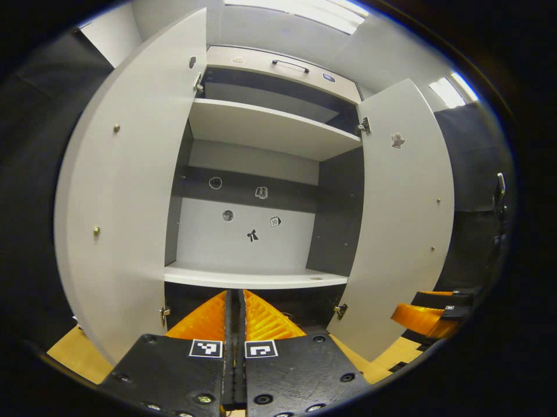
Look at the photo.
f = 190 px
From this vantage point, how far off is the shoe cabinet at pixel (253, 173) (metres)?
Roughly 0.61 m
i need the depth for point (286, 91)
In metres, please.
Roughly 0.44 m
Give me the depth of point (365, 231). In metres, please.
Roughly 0.43 m
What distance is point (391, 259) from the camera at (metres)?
Roughly 0.34 m
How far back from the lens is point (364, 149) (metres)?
Roughly 0.45 m
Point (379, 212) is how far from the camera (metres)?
Roughly 0.40 m
